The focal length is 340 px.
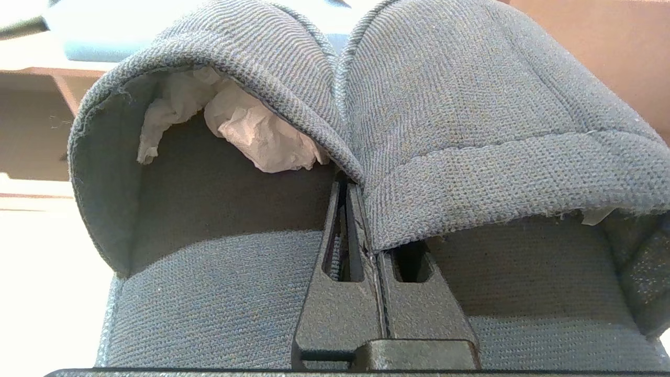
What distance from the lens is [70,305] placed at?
2.446ft

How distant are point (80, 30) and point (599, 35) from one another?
4.723 ft

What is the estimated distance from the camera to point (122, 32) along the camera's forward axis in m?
0.608

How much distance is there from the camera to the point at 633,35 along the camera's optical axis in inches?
43.32

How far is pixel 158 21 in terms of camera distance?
23.52 inches

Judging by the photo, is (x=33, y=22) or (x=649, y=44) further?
(x=649, y=44)

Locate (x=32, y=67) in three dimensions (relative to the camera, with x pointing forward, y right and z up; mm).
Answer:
(626, -563, 227)

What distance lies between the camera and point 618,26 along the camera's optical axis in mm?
1079

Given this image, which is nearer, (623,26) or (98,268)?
(98,268)

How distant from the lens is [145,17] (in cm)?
60.0

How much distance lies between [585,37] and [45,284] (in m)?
1.700

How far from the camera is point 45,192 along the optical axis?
34.25 inches

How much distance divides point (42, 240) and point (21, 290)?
0.135m

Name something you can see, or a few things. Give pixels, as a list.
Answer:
- slippers [460, 131]

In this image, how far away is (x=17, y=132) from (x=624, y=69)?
6.573ft

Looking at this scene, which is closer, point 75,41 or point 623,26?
point 75,41

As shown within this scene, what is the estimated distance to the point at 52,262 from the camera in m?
0.813

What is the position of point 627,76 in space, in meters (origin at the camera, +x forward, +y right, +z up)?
(1.203, 1.060, 0.407)
